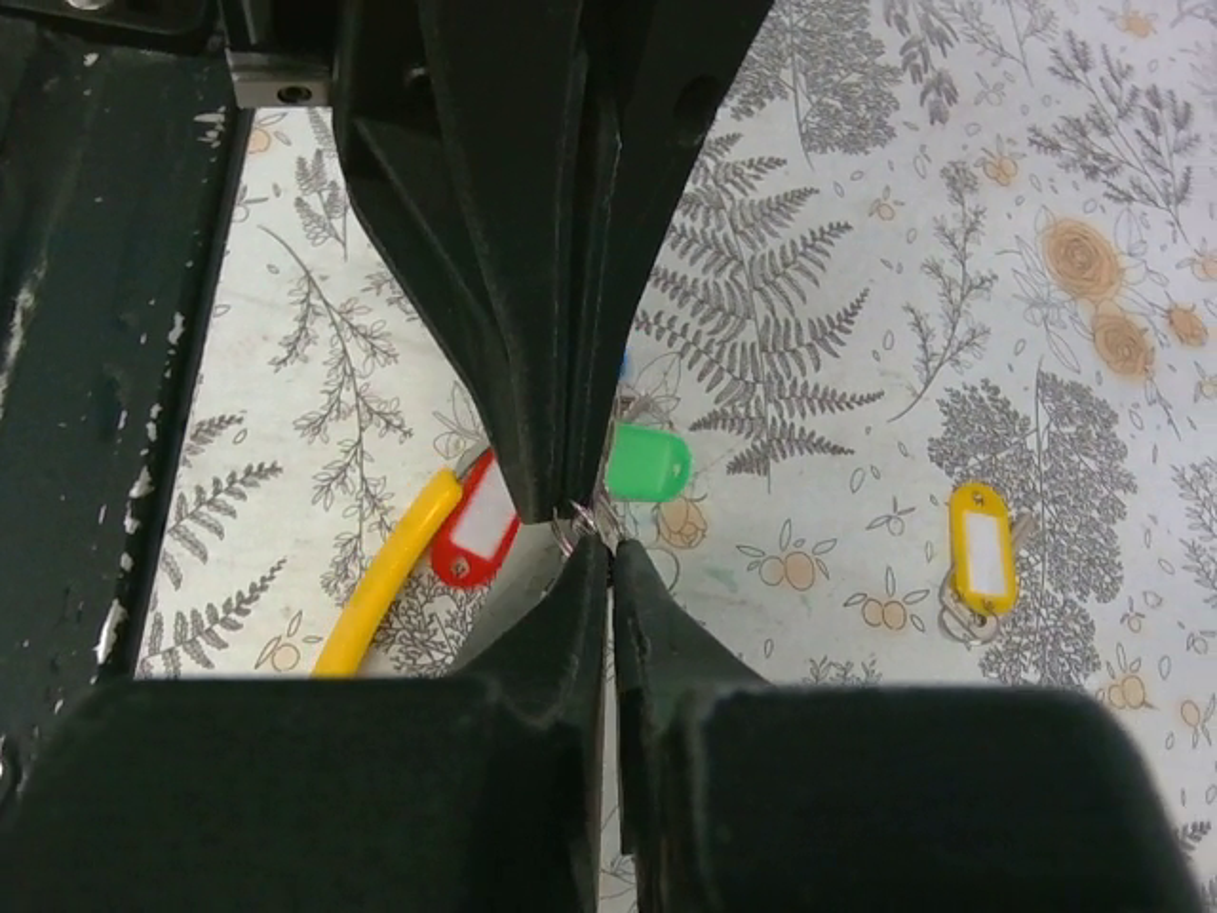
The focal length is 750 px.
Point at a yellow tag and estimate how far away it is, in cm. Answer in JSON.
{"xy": [982, 543], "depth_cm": 26.2}
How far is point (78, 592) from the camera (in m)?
0.202
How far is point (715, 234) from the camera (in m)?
0.280
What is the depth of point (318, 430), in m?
0.229
